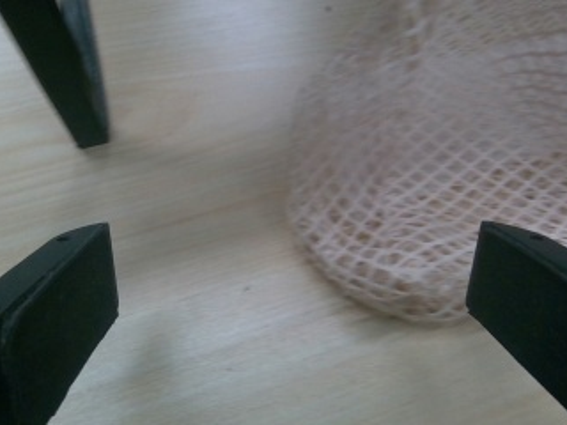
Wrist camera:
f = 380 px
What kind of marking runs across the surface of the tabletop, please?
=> A wood grain pattern
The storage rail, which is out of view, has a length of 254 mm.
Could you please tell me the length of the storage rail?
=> 254 mm
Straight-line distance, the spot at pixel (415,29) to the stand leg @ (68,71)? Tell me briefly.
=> Roughly 5.8 inches in a straight line.
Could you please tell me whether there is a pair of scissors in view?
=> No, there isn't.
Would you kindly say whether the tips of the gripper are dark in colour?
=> Yes, the gripper tips are dark, close to black.
